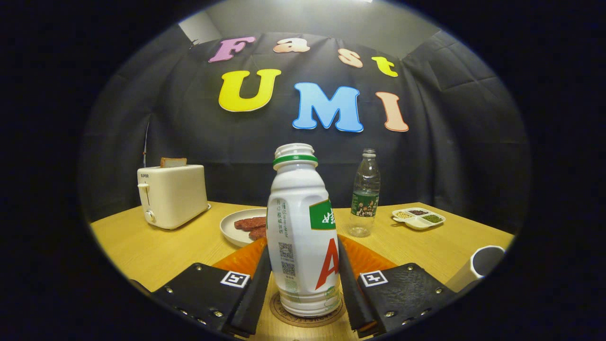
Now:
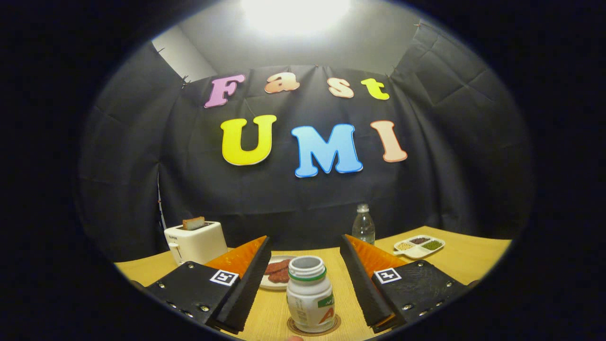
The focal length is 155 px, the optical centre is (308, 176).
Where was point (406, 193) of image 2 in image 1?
[402, 165]
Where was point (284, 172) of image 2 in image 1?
[281, 122]
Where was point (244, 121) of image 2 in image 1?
[247, 73]
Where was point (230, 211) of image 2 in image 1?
[216, 159]
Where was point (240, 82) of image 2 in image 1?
[249, 42]
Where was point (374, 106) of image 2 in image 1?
[382, 80]
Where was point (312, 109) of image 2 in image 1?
[319, 70]
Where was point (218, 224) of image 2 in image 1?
[200, 167]
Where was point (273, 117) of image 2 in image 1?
[278, 71]
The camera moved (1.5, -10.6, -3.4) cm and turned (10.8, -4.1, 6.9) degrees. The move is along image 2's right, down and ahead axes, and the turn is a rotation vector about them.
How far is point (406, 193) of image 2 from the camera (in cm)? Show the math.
Match in image 1: (402, 165)
Lens distortion: too large to triangulate
Estimated depth: about 72.0 cm
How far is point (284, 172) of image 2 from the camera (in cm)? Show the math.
Match in image 1: (281, 122)
Lens distortion: too large to triangulate
Estimated depth: about 69.1 cm
